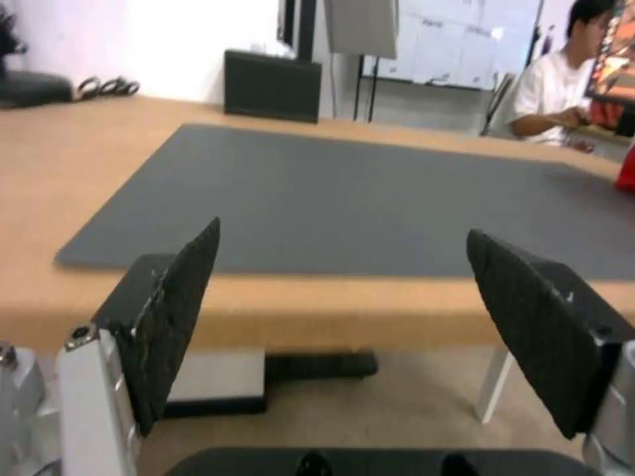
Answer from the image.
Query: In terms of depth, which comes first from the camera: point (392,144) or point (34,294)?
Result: point (34,294)
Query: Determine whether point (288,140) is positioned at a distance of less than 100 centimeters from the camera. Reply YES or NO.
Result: YES
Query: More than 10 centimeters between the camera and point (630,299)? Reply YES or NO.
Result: YES
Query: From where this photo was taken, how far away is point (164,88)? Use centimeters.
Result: about 76.1 centimeters
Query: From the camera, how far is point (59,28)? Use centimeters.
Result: about 68.9 centimeters
